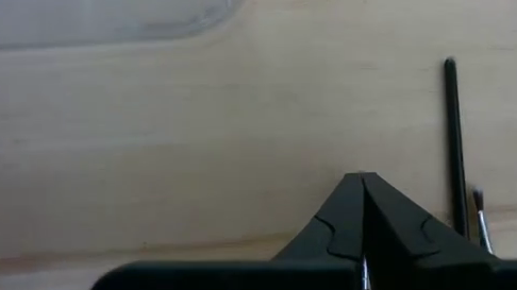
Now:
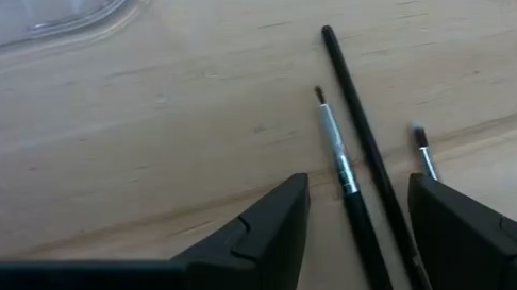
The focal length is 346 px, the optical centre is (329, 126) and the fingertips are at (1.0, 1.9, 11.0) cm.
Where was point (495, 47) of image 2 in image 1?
out of view
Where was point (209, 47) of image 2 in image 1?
[295, 74]
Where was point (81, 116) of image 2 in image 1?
[164, 121]
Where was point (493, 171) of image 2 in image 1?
out of view
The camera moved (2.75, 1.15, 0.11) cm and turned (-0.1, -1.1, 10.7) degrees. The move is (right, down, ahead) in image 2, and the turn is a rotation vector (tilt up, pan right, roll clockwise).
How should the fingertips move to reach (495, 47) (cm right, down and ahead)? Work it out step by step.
Same point in image 1: out of view, so can't triangulate
Estimated depth ~ 11.8 cm
Right of the camera = (x - centre x) * depth / focal length = (495 - 329) * 11.8 / 346 = 5.7 cm
Down from the camera = (y - centre y) * depth / focal length = (47 - 126) * 11.8 / 346 = -2.7 cm
From the fingertips = (right, down, depth) - fingertips = (5.7, -2.7, 11.8) - (1.0, 1.9, 11.0) = (4.7, -4.6, 0.8) cm
Is that point where the fingertips would close? no
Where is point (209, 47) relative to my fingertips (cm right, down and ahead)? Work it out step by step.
Same point in image 1: (295, 74)
Lens distortion: small
Corrected for the turn = (295, 74) rotated by (0.1, 1.1, -10.7) degrees = (293, 80)
Parallax in x = 293 - 209 = 84 px
Pixels from centre = 293 - 329 = -36 px
Depth = (focal length * move right - pixels from centre * move ahead) / parallax = (346 * 2.75 - (-36) * 0.11) / 84 = (951.5 - (-3.96)) / 84 = 955.46 / 84 = 11.4 cm
Right of the camera = (x - centre x) * depth / focal length = (209 - 329) * 11.4 / 346 = -4.0 cm
Down from the camera = (y - centre y) * depth / focal length = (47 - 126) * 11.4 / 346 = -2.6 cm
From the fingertips = (right, down, depth) - fingertips = (-4.0, -2.6, 11.4) - (1.0, 1.9, 11.0) = (-5.0, -4.5, 0.4) cm
Is that point where the fingertips would close? no
